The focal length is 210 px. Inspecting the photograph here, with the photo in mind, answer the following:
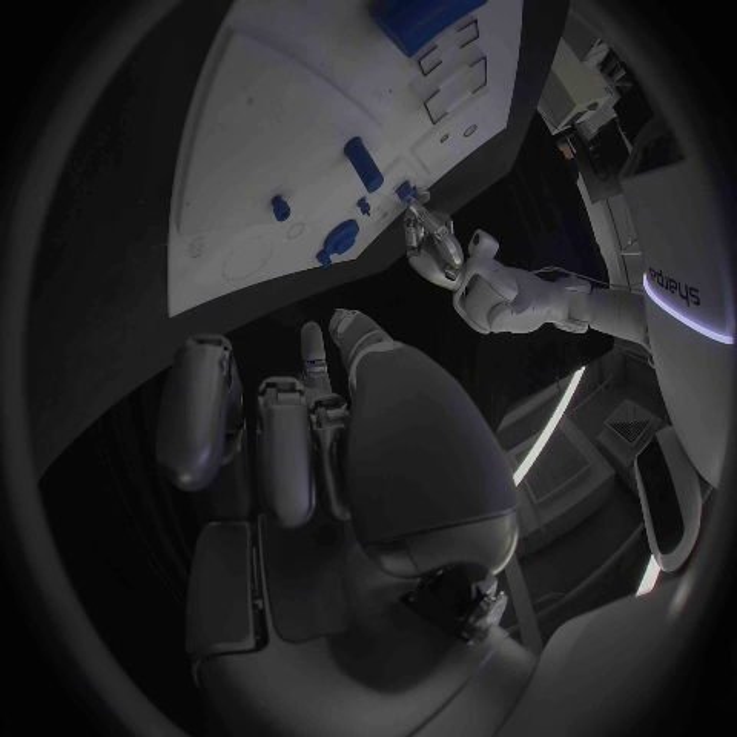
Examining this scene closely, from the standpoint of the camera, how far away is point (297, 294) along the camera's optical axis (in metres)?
0.412

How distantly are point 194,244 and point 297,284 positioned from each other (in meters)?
0.250

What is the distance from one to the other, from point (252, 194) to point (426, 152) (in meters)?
0.220

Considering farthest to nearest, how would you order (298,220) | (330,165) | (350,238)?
(350,238)
(298,220)
(330,165)

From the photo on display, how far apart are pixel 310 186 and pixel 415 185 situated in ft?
0.686

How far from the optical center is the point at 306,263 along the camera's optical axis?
1.017 feet

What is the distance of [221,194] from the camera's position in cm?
9.8

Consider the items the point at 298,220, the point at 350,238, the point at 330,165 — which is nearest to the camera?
the point at 330,165

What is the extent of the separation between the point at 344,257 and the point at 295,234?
0.646ft

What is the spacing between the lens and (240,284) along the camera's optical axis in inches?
8.96

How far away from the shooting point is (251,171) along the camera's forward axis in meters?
0.100

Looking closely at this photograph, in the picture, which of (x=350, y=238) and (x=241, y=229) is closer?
(x=241, y=229)

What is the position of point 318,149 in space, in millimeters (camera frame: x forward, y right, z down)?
(120, -34, -132)

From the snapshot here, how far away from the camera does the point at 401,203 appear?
32.4 cm

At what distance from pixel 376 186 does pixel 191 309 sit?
232 millimetres

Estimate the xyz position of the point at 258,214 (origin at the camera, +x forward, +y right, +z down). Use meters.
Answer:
(0.139, -0.087, -0.102)

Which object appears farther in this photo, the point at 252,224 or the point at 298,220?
the point at 298,220

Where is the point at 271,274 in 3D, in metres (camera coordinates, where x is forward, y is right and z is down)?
(0.263, -0.131, -0.107)

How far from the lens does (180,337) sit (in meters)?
0.212

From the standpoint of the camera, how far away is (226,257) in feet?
0.554

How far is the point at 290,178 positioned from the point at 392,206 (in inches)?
9.36

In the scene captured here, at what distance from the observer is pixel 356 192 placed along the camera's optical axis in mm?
219

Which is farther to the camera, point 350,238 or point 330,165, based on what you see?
point 350,238
